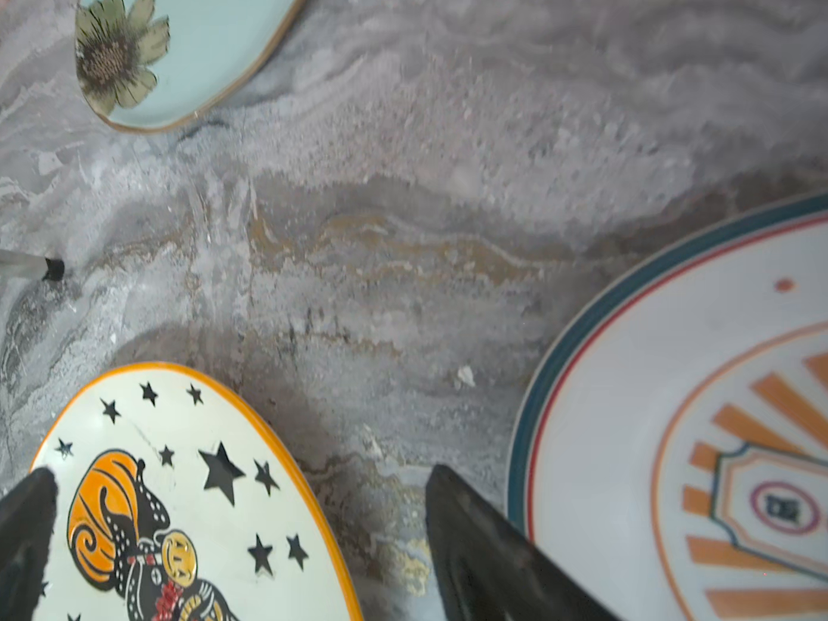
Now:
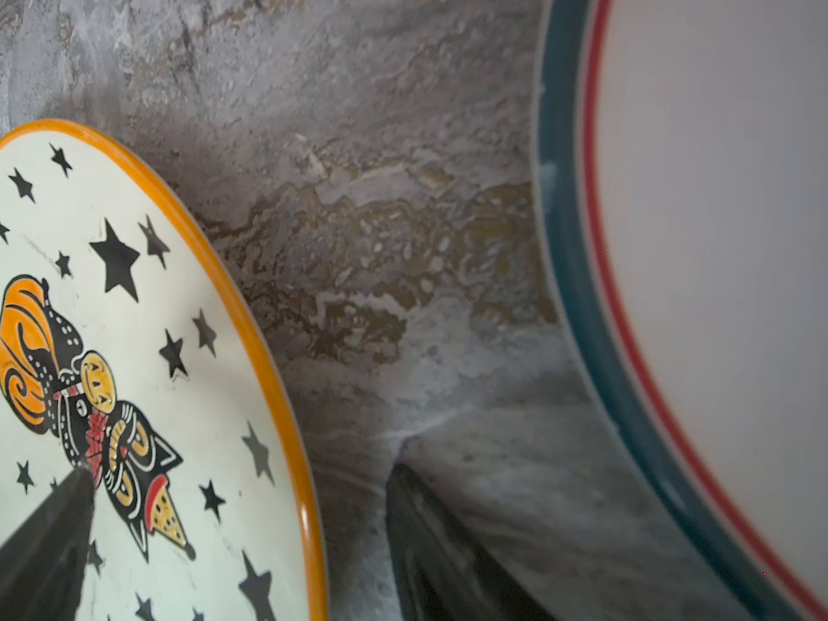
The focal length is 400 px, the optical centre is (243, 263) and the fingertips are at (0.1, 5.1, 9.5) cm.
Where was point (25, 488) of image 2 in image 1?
out of view
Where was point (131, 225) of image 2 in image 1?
[246, 457]
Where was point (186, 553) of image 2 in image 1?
out of view
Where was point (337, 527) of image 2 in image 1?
out of view
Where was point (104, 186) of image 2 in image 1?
[229, 424]
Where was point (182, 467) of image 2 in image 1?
out of view
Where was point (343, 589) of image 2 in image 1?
out of view
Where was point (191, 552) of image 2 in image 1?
out of view
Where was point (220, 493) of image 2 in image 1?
out of view
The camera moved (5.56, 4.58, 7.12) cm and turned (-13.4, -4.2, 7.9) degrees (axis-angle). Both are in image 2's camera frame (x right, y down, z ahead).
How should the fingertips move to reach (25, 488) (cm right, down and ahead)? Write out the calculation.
In image 1: out of view, so can't triangulate
Depth ≈ 18.5 cm
Right of the camera ≈ -10.0 cm
Down from the camera ≈ 9.7 cm
From the fingertips = (right, down, depth) - fingertips = (-10.0, 9.7, 18.5) - (0.1, 5.1, 9.5) = (-10.1, 4.6, 9.0) cm
If I closed now, would that point be between the fingertips? no
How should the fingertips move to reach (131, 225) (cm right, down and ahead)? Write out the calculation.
In image 1: (246, 457)
Lens distortion: small
Without the rotation = (246, 457) rotated by (13.4, 4.2, -7.9) degrees = (293, 348)
Disparity in x = 293 - 131 = 162 px
Pixels from centre = 293 - 243 = 50 px
Depth = (focal length · move right - pixels from centre · move ahead) / disparity = (400 · 5.56 - 50 · 7.12) / 162 = (2224 - 356) / 162 = 1868 / 162 = 11.5 cm
Right of the camera = (x - centre x) · depth / focal length = (131 - 243) · 11.5 / 400 = -3.2 cm
Down from the camera = (y - centre y) · depth / focal length = (225 - 263) · 11.5 / 400 = -1.1 cm
From the fingertips = (right, down, depth) - fingertips = (-3.2, -1.1, 11.5) - (0.1, 5.1, 9.5) = (-3.3, -6.2, 2.0) cm
If I closed now, would that point be between the fingertips? no
